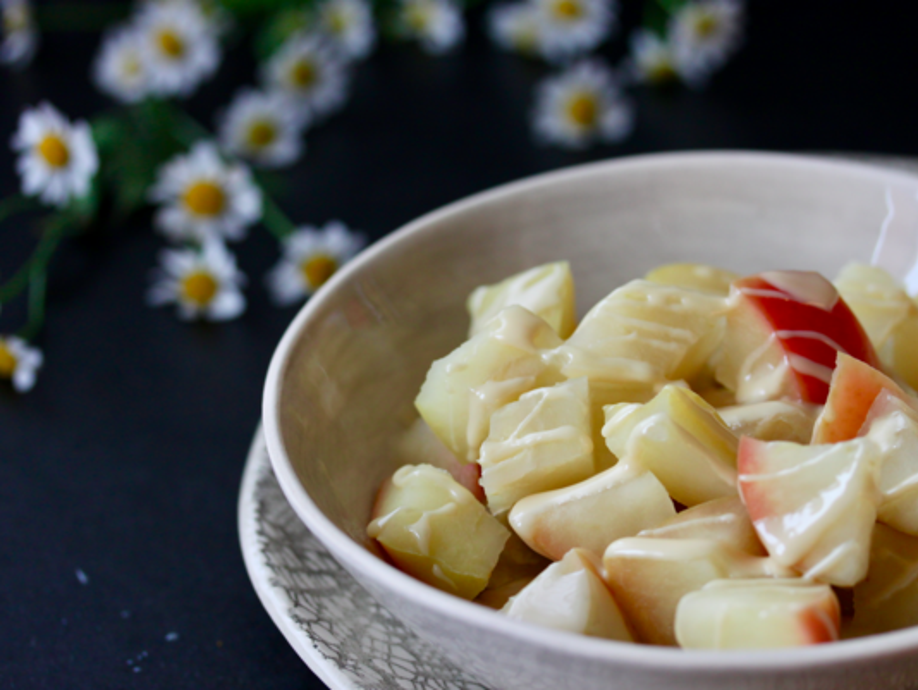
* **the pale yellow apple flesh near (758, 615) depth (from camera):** 24.4 centimetres
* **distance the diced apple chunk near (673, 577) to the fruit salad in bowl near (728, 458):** 2.7 centimetres
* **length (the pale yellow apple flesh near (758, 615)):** 2.5 centimetres
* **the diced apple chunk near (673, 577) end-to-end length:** 2.9 centimetres
